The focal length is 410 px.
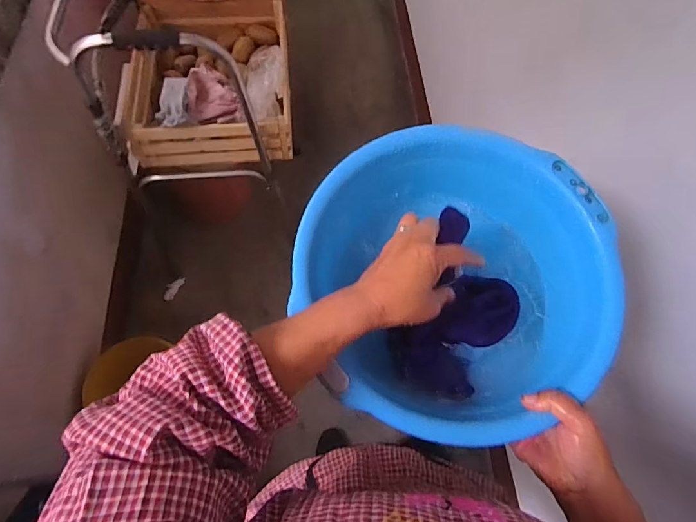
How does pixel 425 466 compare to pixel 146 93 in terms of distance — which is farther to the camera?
pixel 146 93

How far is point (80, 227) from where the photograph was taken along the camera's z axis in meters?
1.125

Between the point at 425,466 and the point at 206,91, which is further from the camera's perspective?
the point at 206,91

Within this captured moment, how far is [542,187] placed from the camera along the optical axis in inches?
18.22

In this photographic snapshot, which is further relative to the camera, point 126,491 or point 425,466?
point 425,466

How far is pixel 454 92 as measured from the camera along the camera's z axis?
135.7cm

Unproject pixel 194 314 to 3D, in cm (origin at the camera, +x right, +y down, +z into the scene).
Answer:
(-56.3, 19.7, 150.1)

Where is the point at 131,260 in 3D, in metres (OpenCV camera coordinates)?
(-0.712, -0.004, 1.339)

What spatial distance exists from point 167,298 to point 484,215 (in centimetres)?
123.0

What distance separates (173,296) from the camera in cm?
144.4

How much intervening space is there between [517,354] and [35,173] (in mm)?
1108

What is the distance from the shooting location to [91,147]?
46.07 inches

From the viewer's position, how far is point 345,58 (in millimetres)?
1947

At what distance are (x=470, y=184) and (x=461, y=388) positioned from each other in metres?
0.254

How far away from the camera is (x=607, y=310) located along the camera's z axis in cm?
40.9

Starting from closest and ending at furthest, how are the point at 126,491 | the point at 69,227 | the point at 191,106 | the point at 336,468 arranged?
the point at 126,491 < the point at 336,468 < the point at 191,106 < the point at 69,227

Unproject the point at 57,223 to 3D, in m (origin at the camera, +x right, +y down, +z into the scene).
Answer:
(-0.736, -0.096, 1.035)

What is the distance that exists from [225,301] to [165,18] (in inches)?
36.76

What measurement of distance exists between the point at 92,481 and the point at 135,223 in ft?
4.121

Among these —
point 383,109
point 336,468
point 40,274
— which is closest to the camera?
point 336,468

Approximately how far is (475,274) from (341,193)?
0.657 feet

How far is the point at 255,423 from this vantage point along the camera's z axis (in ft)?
0.962

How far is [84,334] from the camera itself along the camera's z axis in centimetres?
110.2
